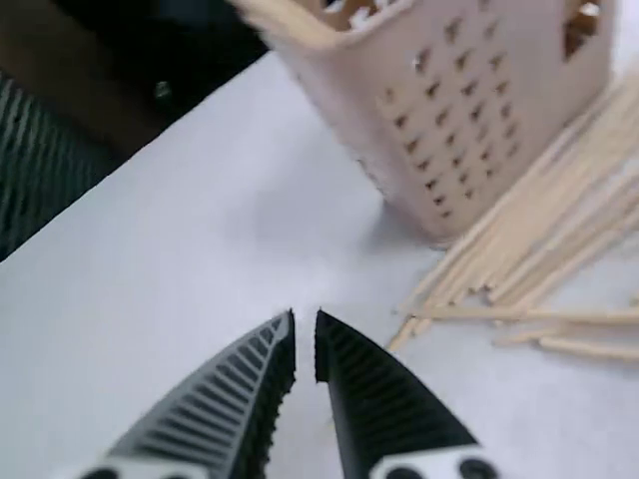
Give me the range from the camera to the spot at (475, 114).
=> about 208 mm
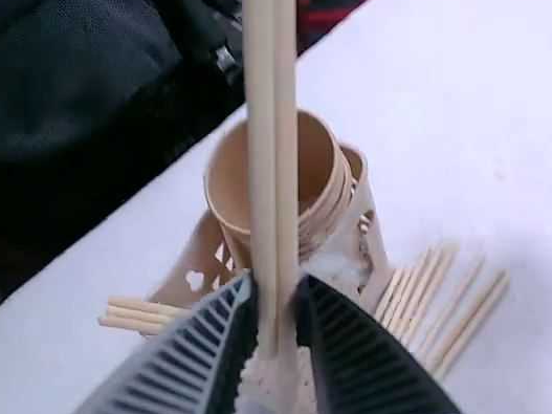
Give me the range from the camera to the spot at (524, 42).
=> about 457 mm
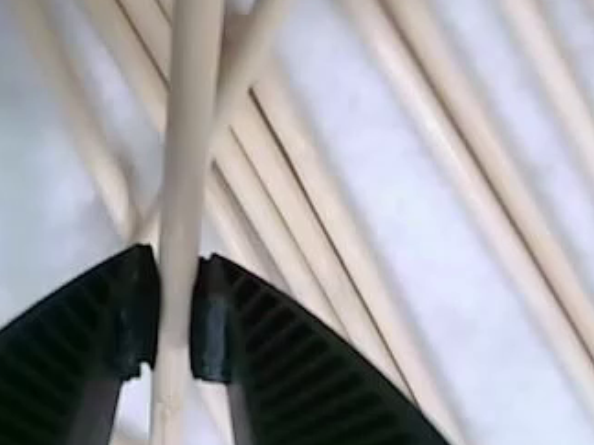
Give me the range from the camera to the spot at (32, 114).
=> about 139 mm
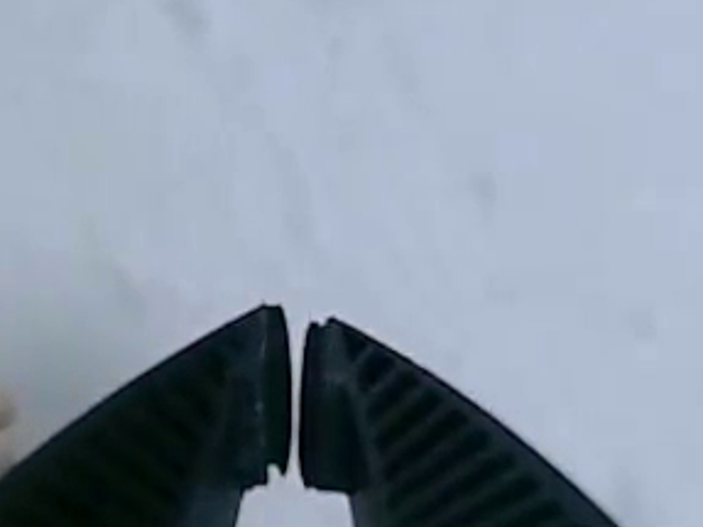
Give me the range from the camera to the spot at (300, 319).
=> about 210 mm
